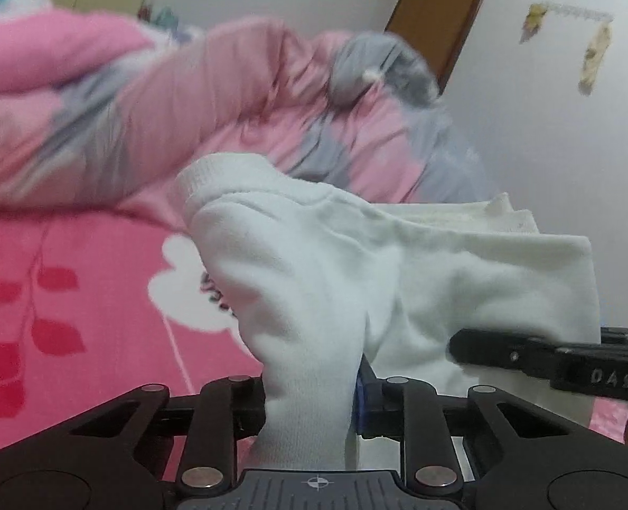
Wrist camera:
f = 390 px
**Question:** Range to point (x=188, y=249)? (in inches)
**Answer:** 18.7 in.

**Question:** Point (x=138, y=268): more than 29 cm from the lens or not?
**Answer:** Yes.

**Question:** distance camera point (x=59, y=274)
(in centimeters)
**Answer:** 32.9 cm.

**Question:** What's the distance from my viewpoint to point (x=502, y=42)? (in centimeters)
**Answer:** 173.9 cm.

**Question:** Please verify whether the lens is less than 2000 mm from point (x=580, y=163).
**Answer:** Yes.

